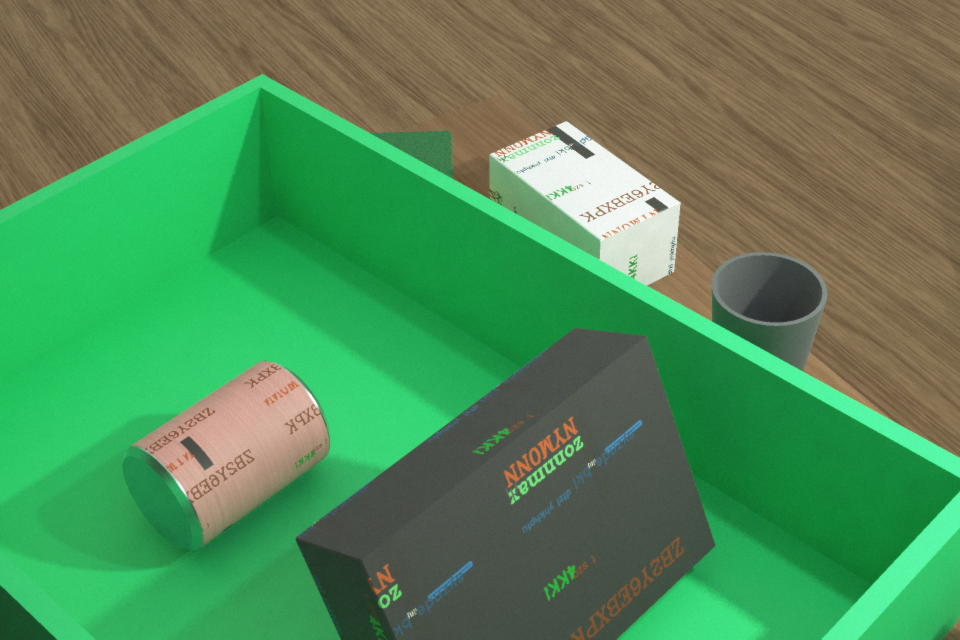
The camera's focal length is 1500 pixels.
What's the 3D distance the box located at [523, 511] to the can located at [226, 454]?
About 20.4 centimetres.
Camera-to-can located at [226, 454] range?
About 88.5 centimetres.
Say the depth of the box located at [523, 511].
About 77.7 centimetres.
